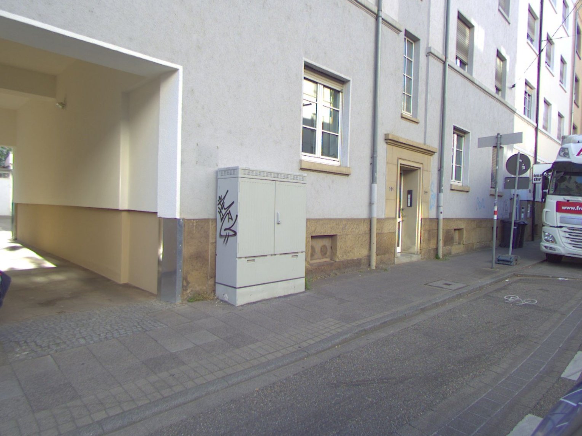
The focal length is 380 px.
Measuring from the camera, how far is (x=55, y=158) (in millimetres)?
8682

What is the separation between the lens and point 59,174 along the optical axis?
8455 mm

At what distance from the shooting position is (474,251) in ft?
40.5

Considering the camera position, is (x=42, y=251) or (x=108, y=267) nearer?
(x=108, y=267)

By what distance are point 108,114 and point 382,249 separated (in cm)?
633

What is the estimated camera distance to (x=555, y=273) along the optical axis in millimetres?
9223

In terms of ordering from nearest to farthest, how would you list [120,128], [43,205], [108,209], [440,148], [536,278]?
[120,128], [108,209], [536,278], [43,205], [440,148]

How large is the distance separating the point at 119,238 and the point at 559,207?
11.5 meters

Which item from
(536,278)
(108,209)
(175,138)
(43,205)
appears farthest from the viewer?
(43,205)

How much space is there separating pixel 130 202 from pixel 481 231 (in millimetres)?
11963

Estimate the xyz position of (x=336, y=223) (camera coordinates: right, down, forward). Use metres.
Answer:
(0.89, 0.10, 7.54)

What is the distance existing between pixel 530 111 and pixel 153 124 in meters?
19.6

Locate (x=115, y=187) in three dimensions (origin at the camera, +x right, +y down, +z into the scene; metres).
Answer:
(-2.94, -0.49, 6.16)

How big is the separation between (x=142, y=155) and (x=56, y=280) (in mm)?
2508

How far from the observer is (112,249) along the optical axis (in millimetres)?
6470

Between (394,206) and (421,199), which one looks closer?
(394,206)

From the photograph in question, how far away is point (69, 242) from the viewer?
26.9ft

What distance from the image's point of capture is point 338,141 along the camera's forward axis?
7.93 meters

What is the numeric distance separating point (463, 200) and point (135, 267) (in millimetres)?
10321

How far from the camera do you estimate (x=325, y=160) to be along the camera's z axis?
757 centimetres

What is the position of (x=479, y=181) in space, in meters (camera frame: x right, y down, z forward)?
(6.47, -1.21, 13.36)

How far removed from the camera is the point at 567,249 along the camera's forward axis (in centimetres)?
1095
